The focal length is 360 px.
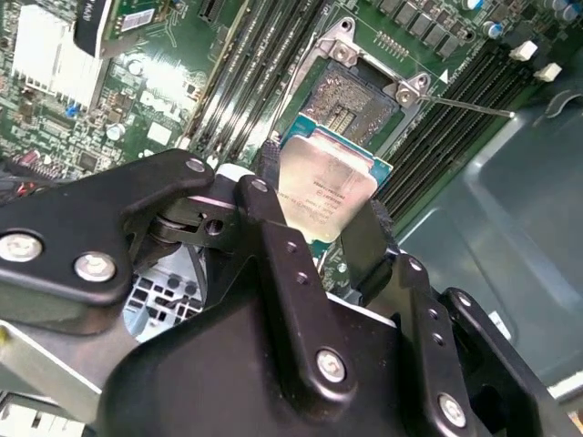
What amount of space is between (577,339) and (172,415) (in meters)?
0.156

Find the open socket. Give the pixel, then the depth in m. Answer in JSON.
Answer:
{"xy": [350, 97], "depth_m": 0.218}

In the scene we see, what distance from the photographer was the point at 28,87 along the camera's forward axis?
219mm

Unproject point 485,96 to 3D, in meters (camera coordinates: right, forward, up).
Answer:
(0.118, 0.215, 0.072)

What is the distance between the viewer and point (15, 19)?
198 millimetres

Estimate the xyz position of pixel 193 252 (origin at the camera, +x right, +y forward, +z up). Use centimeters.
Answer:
(-7.1, 26.6, -2.6)

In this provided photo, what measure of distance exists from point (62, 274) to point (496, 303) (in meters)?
0.189

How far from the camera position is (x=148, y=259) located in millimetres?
98

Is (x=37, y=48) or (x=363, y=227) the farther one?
(x=37, y=48)

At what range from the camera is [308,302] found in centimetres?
7.2

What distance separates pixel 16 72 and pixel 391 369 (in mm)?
258

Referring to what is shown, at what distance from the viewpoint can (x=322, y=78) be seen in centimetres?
21.2

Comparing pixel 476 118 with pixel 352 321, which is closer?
pixel 352 321

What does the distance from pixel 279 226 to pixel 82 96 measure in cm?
19.0

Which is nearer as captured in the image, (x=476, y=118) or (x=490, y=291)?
(x=490, y=291)

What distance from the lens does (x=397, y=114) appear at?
0.225m

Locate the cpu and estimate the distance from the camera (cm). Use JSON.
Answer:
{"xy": [325, 187], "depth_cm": 14.8}

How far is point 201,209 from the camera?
10.1 centimetres

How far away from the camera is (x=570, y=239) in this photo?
16.1cm
